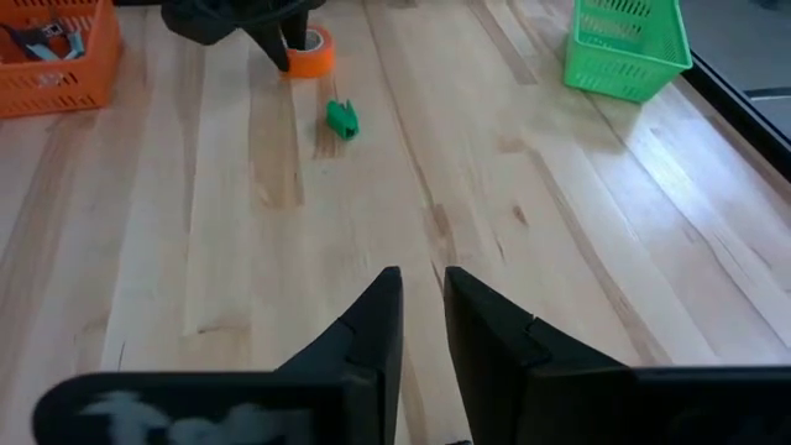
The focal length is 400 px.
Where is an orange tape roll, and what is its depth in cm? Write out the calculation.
Location: (312, 62)
Edge pixels: (287, 51), (334, 51)
Span in pixels = 334 - 287 = 47 px
Physical span: about 4.7 cm
Distance = focal length * physical span / span in pixels = 400 * 4.7 / 47 = 40.0 cm
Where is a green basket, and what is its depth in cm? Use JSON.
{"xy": [633, 29], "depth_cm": 48.7}
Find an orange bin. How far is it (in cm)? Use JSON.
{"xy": [62, 85], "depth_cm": 33.9}
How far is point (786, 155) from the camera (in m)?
0.38
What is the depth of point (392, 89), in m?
0.41
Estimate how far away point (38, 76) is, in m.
0.33
